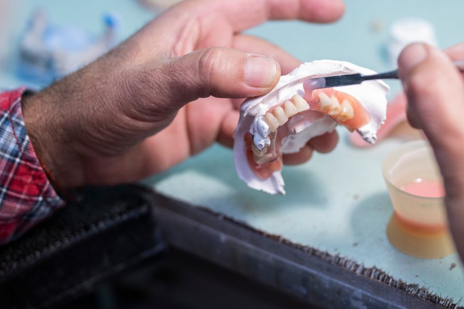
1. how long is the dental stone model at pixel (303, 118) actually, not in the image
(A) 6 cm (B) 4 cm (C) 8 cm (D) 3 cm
(C)
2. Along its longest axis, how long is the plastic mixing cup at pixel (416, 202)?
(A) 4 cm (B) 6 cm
(B)
